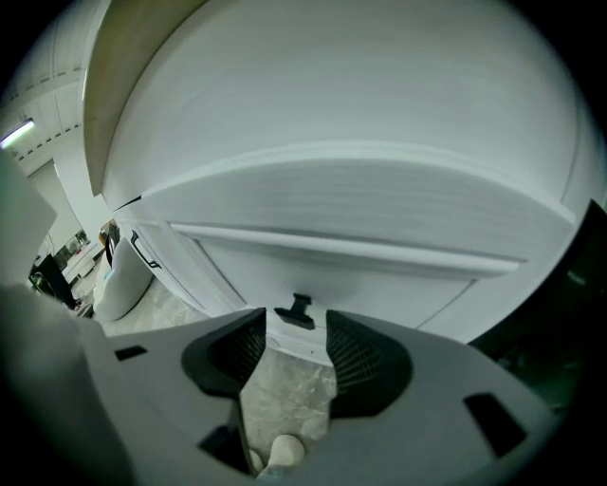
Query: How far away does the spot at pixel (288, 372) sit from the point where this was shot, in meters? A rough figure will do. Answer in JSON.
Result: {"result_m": 0.43}
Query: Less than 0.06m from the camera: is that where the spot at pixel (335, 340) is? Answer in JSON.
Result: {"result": false}
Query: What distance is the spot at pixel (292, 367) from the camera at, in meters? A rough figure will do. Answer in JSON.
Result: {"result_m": 0.44}
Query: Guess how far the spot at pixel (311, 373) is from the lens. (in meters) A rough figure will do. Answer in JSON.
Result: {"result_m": 0.42}
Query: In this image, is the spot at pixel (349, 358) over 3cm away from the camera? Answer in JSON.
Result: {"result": true}
